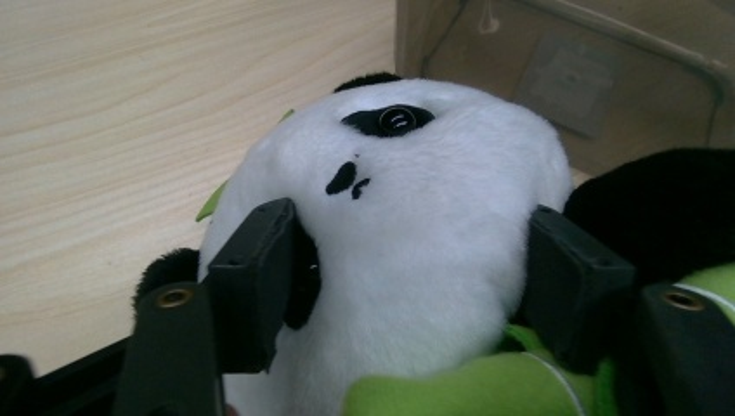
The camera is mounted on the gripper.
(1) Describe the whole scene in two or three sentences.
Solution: A black and white plush panda with bright green material near its neck lies on a light wood-grain surface, with the two black fingers of a gripper on either side of its head. A see-through plastic container stands behind it at the top right.
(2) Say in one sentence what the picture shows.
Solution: The picture shows a plush panda's head between two black gripper fingers, on a pale wooden surface beside a clear plastic container.
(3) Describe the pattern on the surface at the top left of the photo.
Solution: Pale wood grain
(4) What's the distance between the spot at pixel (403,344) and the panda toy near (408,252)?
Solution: About 1.8 centimetres
